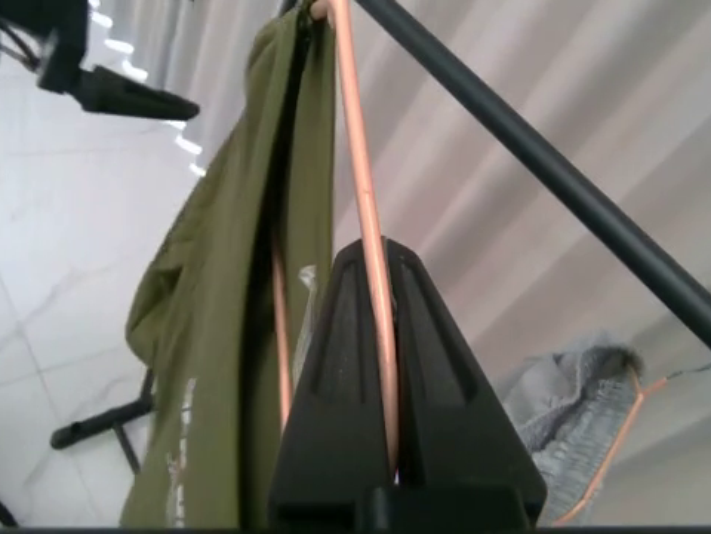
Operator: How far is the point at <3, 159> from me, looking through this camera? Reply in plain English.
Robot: Along the camera's viewing axis, the point at <3, 159> is 149.8 centimetres out.
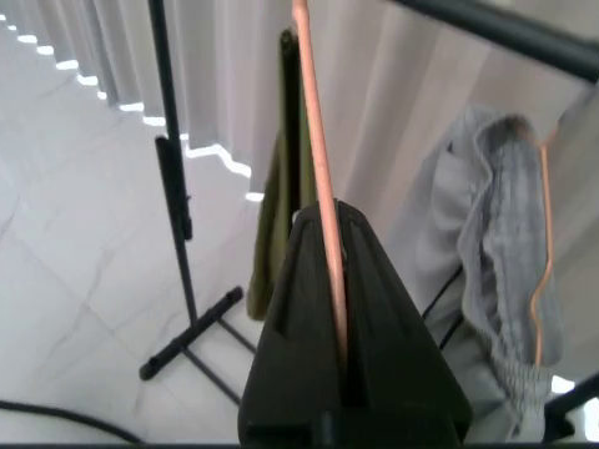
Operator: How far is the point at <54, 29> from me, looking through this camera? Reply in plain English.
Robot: Along the camera's viewing axis, the point at <54, 29> is 202.4 centimetres out.
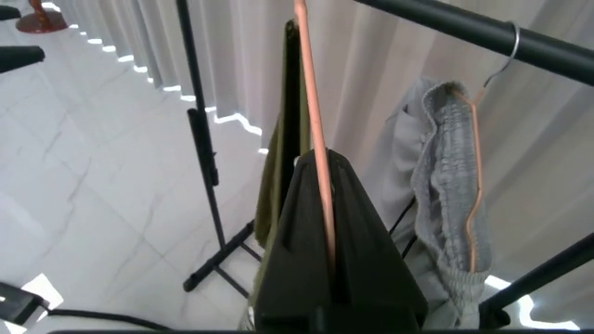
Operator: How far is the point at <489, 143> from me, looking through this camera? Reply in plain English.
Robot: Along the camera's viewing axis, the point at <489, 143> is 97.4 centimetres out.
